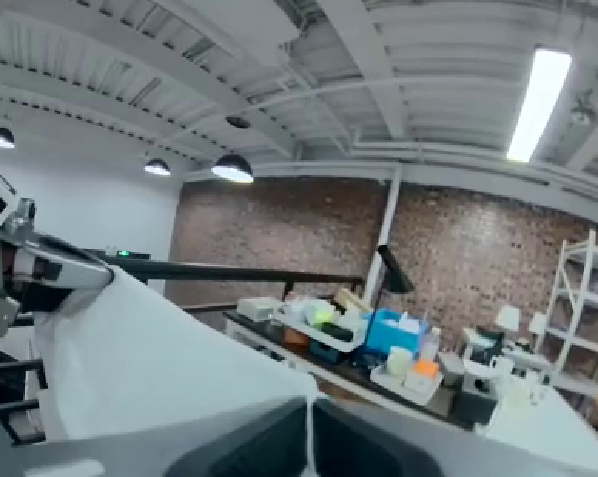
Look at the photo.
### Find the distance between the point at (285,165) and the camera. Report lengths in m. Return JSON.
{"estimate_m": 3.89}

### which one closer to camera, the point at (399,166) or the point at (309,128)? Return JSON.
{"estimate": "point at (399,166)"}

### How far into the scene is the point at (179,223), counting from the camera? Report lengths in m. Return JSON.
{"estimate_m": 5.95}

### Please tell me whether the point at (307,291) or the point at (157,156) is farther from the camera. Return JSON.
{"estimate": "point at (157,156)"}

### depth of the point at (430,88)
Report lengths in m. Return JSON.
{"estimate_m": 1.93}

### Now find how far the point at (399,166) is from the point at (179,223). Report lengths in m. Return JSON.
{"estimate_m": 5.45}

